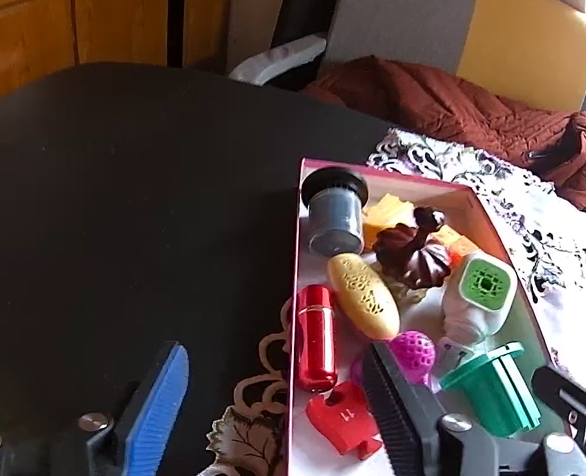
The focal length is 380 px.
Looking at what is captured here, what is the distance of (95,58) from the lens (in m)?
0.828

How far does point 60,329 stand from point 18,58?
29.29 inches

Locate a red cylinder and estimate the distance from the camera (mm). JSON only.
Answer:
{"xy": [317, 338], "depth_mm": 224}

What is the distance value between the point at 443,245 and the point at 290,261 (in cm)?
12.7

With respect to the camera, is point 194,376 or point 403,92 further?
point 403,92

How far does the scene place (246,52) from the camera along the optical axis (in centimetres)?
141.1

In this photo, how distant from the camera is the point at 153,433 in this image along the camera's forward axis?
77 millimetres

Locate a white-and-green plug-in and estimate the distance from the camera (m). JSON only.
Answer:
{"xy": [480, 292], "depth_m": 0.244}

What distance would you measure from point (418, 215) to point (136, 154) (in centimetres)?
31.6

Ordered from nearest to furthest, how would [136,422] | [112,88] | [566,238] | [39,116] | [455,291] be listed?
[136,422]
[455,291]
[566,238]
[39,116]
[112,88]

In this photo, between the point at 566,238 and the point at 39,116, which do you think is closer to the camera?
the point at 566,238

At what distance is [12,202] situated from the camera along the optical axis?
31.5 centimetres

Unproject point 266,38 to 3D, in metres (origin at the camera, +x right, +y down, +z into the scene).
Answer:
(-0.097, -0.803, 1.356)

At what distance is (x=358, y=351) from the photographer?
24.3 centimetres

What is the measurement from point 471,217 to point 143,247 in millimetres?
322

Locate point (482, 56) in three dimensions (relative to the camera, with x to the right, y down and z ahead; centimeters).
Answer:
(52.4, -49.8, 84.7)

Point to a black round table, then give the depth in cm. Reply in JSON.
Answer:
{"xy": [99, 189], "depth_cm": 34.6}

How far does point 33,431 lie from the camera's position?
16.9 cm

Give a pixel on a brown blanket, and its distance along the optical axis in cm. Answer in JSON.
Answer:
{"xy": [465, 116], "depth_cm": 72.9}

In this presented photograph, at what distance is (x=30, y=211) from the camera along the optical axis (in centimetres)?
31.0

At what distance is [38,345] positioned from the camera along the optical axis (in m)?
0.214
